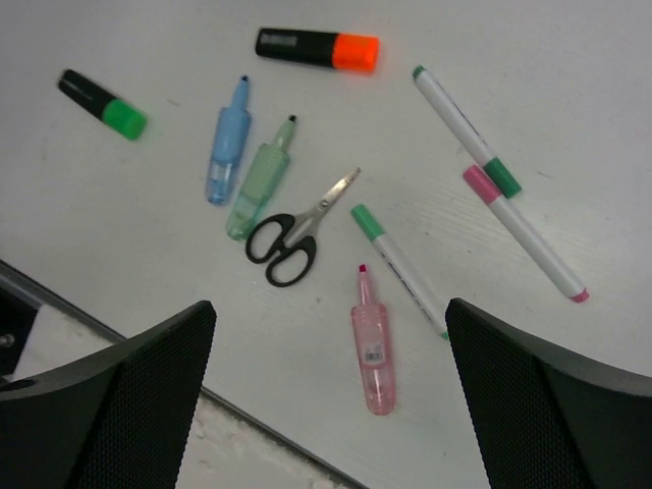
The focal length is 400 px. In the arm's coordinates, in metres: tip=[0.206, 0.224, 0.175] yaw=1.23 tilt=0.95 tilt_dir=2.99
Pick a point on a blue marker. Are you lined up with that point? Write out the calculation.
Blue marker: at (229, 143)
Going straight down, the gripper lands at: (389, 282)
Gap right in the picture ≈ -0.131 m
Gap up in the picture ≈ 0.117 m
Picture right, in the arm's axes = (cos(yaw), sin(yaw)) = (cos(1.23), sin(1.23)) = (0.334, 0.942)
Picture up, in the arm's axes = (-sin(yaw), cos(yaw)) = (-0.942, 0.334)
Move = gap right × picture right + gap up × picture up = -0.131 × (0.334, 0.942) + 0.117 × (-0.942, 0.334) = (-0.154, -0.084) m
Target = tip + move = (0.206, 0.224) + (-0.154, -0.084) = (0.052, 0.140) m
Distance to move = √((-0.154)² + (-0.084)²) = 0.175 m
Lined up (within 0.02 m)? 0.175 ≥ 0.02, so no
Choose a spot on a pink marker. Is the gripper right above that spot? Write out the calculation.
Pink marker: at (374, 347)
Going straight down, the gripper lands at: (389, 282)
Gap right in the picture ≈ -0.010 m
Gap up in the picture ≈ -0.048 m
Picture right, in the arm's axes = (cos(yaw), sin(yaw)) = (cos(1.23), sin(1.23)) = (0.334, 0.942)
Picture up, in the arm's axes = (-sin(yaw), cos(yaw)) = (-0.942, 0.334)
Move = gap right × picture right + gap up × picture up = -0.010 × (0.334, 0.942) + (-0.048) × (-0.942, 0.334) = (0.042, -0.025) m
Target = tip + move = (0.206, 0.224) + (0.042, -0.025) = (0.248, 0.199) m
Distance to move = √(0.042² + (-0.025)²) = 0.049 m
Lined up (within 0.02 m)? 0.049 ≥ 0.02, so no
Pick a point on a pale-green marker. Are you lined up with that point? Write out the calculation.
Pale-green marker: at (263, 178)
Going straight down, the gripper lands at: (389, 282)
Gap right in the picture ≈ -0.101 m
Gap up in the picture ≈ 0.085 m
Picture right, in the arm's axes = (cos(yaw), sin(yaw)) = (cos(1.23), sin(1.23)) = (0.334, 0.942)
Picture up, in the arm's axes = (-sin(yaw), cos(yaw)) = (-0.942, 0.334)
Move = gap right × picture right + gap up × picture up = -0.101 × (0.334, 0.942) + 0.085 × (-0.942, 0.334) = (-0.114, -0.067) m
Target = tip + move = (0.206, 0.224) + (-0.114, -0.067) = (0.092, 0.157) m
Distance to move = √((-0.114)² + (-0.067)²) = 0.132 m
Lined up (within 0.02 m)? 0.132 ≥ 0.02, so no
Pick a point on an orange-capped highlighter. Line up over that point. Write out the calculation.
Orange-capped highlighter: at (317, 46)
Going straight down, the gripper lands at: (389, 282)
Gap right in the picture ≈ -0.053 m
Gap up in the picture ≈ 0.189 m
Picture right, in the arm's axes = (cos(yaw), sin(yaw)) = (cos(1.23), sin(1.23)) = (0.334, 0.942)
Picture up, in the arm's axes = (-sin(yaw), cos(yaw)) = (-0.942, 0.334)
Move = gap right × picture right + gap up × picture up = -0.053 × (0.334, 0.942) + 0.189 × (-0.942, 0.334) = (-0.196, 0.013) m
Target = tip + move = (0.206, 0.224) + (-0.196, 0.013) = (0.010, 0.237) m
Distance to move = √((-0.196)² + 0.013²) = 0.196 m
Lined up before moving (within 0.02 m)? 0.196 ≥ 0.02, so no
